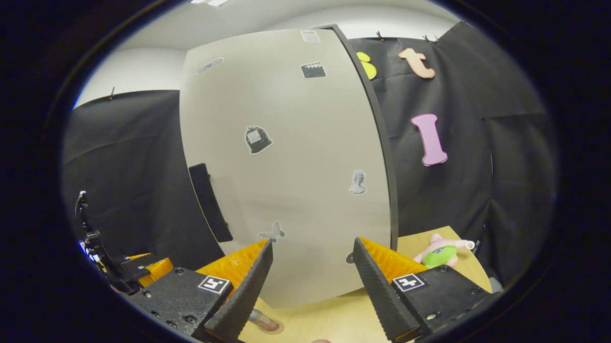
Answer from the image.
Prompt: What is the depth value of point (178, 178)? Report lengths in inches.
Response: 29.4 in.

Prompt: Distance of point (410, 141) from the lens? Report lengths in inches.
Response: 26.6 in.

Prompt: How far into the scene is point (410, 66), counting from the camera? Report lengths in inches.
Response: 22.9 in.

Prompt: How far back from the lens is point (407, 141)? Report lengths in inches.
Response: 26.9 in.

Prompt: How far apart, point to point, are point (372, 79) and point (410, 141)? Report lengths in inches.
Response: 15.9 in.

